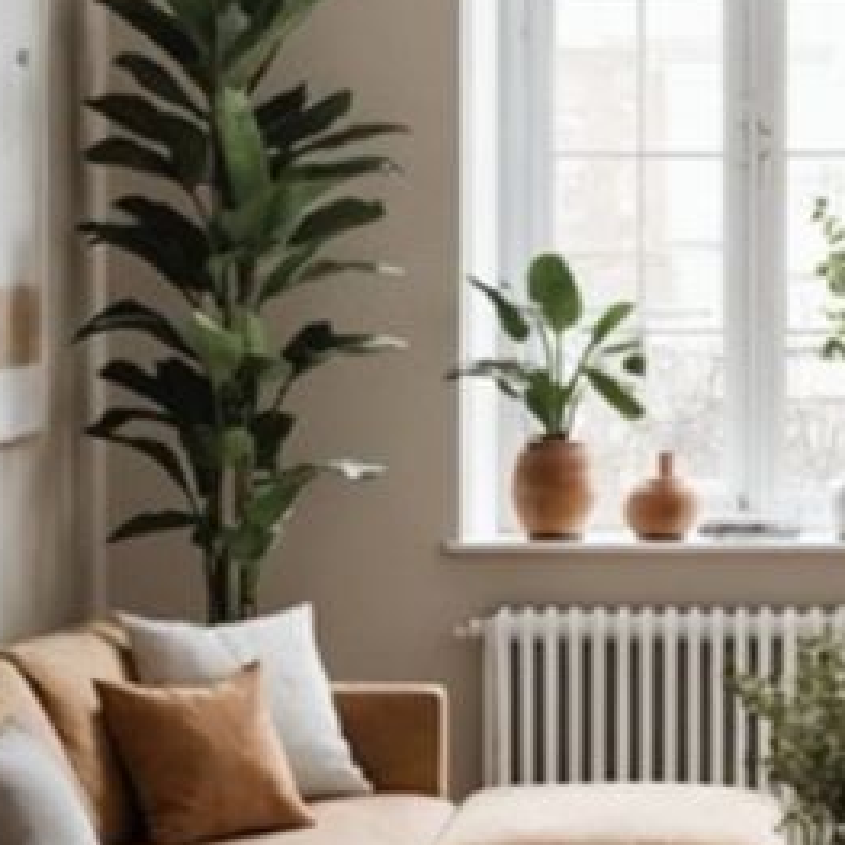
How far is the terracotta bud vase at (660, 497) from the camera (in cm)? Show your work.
Endpoints: (663, 452), (663, 543)
Actual size ≈ 19.7 cm
Size in pixels = 543 - 452 = 91 px
Focal length ≈ 3060 px
Depth = focal length * actual size / size in pixels = 3060 * 19.7 / 91 = 662.4 cm
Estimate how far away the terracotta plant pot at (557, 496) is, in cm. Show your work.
Endpoints: (552, 437), (552, 542)
Actual size ≈ 22.5 cm
Size in pixels = 542 - 437 = 105 px
Depth = focal length * actual size / size in pixels = 3060 * 22.5 / 105 = 655.7 cm
